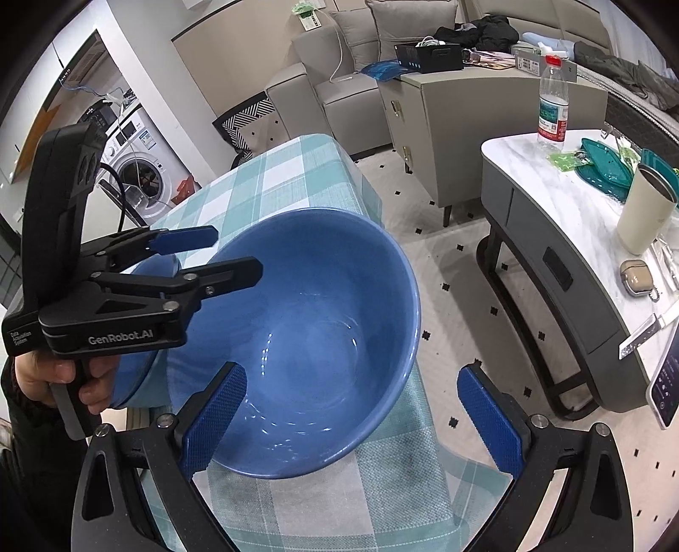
Question: Which object lies further away from the lens, pixel (463, 169) or pixel (508, 423)?
Answer: pixel (463, 169)

Question: Distance between pixel (463, 169) and pixel (295, 449) please
Report lengths in cm. Spell it out.
Answer: sixty-eight centimetres

Question: Assess if pixel (284, 118) is at a larger distance from the camera than pixel (338, 203).
Answer: yes

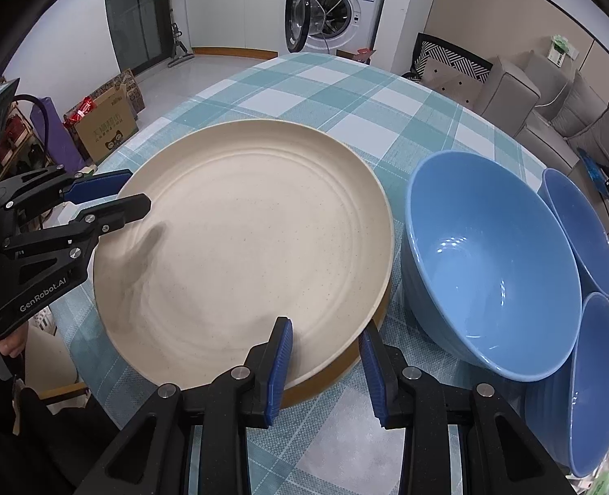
Question: Which object lies further away from the lens, pixel (490, 105) or pixel (212, 84)?
Answer: pixel (212, 84)

Question: Distance between pixel (407, 264) and pixel (327, 416) please
Report lengths in cm. Spell it out.
Answer: twelve centimetres

Question: Assess if pixel (486, 348) is at a larger distance from the camera than pixel (129, 160).
Answer: no

